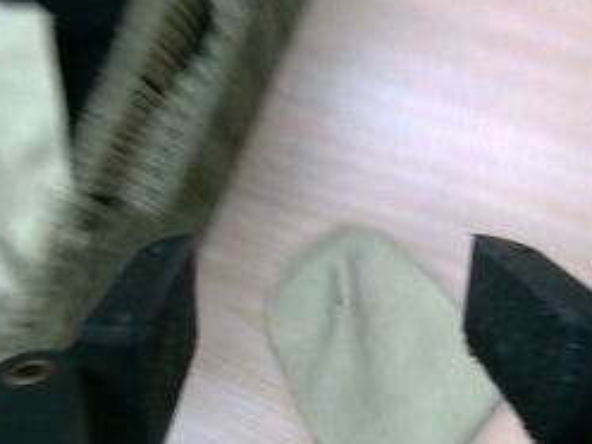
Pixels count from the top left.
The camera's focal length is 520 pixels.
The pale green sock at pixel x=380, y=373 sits 22.2cm from the camera.
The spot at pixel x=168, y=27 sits 12.9cm from the camera.
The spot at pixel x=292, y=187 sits 23.7cm from the camera.
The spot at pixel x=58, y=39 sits 24.1cm from the camera.
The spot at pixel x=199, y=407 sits 22.5cm from the camera.
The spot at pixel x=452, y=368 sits 22.0cm from the camera.
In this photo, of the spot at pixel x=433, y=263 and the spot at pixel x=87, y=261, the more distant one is the spot at pixel x=433, y=263.
